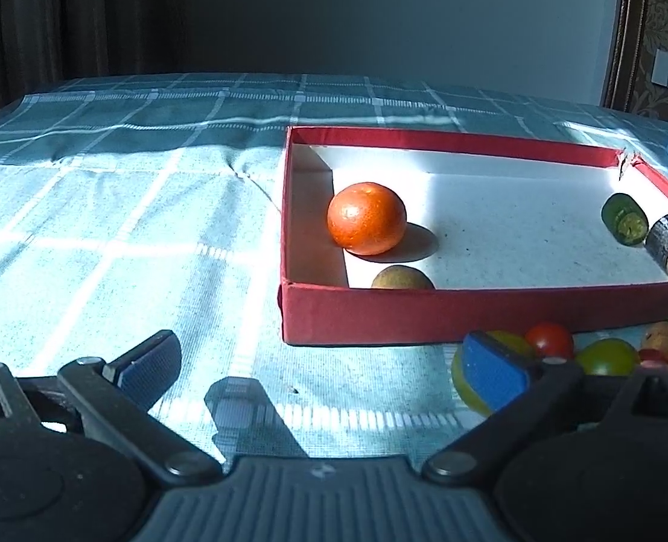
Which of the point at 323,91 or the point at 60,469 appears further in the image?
the point at 323,91

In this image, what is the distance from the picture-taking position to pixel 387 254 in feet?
0.818

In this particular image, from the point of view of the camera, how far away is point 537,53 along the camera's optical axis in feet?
3.198

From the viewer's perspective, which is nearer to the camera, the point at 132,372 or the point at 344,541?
the point at 344,541

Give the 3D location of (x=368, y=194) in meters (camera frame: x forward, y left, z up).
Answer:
(0.234, -0.018, 0.040)

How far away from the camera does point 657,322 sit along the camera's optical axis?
18.6cm

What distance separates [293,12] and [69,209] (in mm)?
1035

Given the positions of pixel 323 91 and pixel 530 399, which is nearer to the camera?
pixel 530 399

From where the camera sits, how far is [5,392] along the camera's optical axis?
0.073 metres

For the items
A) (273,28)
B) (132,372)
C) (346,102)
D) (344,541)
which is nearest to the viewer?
(344,541)

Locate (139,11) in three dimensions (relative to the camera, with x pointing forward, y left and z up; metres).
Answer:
(0.972, 0.523, 0.683)

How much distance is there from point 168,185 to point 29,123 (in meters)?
0.271

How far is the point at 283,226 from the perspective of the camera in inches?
8.07

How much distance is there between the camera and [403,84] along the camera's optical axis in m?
0.603

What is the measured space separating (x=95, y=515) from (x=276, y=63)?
1.273m

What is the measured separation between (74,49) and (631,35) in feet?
4.269

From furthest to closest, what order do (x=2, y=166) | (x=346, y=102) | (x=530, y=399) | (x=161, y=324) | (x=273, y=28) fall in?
(x=273, y=28) → (x=346, y=102) → (x=2, y=166) → (x=161, y=324) → (x=530, y=399)

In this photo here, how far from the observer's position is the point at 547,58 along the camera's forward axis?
974 mm

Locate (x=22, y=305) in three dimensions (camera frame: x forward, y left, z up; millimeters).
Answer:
(187, 156, -22)

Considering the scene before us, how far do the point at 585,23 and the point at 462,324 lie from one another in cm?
111.7

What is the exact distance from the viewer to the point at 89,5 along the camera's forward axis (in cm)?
76.0

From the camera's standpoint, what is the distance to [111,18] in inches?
36.64

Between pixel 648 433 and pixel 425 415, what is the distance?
10.8 cm
